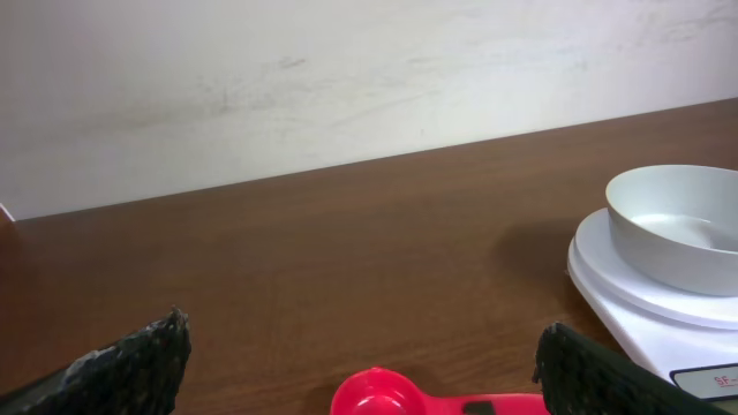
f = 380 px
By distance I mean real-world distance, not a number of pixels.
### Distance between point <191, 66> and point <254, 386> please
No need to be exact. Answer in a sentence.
Between point <191, 66> and point <254, 386>, the distance is 18 inches.

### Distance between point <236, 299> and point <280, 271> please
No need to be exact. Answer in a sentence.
Between point <236, 299> and point <280, 271>, the distance is 2 inches.

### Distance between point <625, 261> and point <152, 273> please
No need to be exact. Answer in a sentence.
Between point <625, 261> and point <152, 273>, the distance is 19 inches.

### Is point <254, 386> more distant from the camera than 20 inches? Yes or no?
no

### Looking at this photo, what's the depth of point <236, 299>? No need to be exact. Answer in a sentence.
In this image, the depth of point <236, 299> is roughly 15 inches.

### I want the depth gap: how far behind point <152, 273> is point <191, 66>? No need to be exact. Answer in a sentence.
Relative to point <152, 273>, point <191, 66> is further back by 4 inches.

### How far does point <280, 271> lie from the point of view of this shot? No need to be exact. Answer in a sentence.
In this image, the depth of point <280, 271> is roughly 16 inches.

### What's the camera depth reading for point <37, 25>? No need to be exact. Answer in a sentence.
The distance from the camera to point <37, 25> comes out to 19 inches.

